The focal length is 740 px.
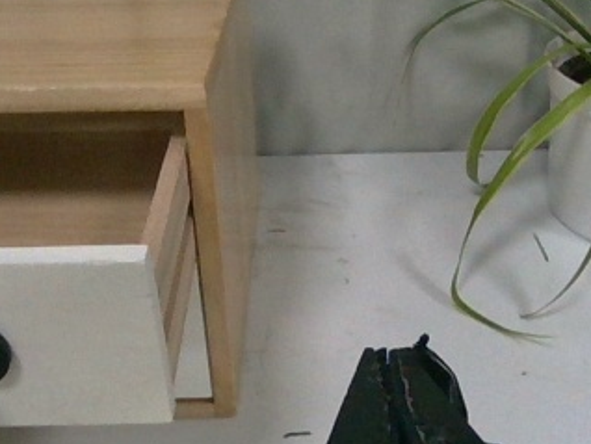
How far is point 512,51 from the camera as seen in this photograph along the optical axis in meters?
0.663

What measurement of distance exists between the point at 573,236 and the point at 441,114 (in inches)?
6.83

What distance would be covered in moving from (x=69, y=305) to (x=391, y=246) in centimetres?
38.6

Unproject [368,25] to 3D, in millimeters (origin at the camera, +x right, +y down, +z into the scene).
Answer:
(65, -174, 647)

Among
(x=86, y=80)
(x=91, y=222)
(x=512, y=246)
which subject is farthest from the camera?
(x=512, y=246)

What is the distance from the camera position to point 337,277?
57.0 cm

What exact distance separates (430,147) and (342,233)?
0.164 meters

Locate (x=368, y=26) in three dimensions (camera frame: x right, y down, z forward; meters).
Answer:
(0.065, -0.172, 0.648)

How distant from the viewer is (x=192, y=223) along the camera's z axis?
36.3cm

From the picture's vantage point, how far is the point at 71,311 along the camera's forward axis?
25.0 cm

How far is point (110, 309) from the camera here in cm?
25.0

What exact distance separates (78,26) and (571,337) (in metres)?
0.376

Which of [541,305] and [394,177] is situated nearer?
[541,305]

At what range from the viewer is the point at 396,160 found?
2.380 feet

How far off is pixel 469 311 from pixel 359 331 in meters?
0.081

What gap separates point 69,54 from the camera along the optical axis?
14.43 inches

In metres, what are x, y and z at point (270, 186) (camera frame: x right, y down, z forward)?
(-0.023, -0.033, 0.688)

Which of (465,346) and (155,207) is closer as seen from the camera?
(155,207)

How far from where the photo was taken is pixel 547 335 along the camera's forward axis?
1.675 feet

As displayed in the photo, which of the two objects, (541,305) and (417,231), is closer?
(541,305)

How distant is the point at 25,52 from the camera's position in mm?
371

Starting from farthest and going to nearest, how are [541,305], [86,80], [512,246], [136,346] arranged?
[512,246] > [541,305] > [86,80] > [136,346]

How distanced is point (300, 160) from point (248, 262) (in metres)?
0.220
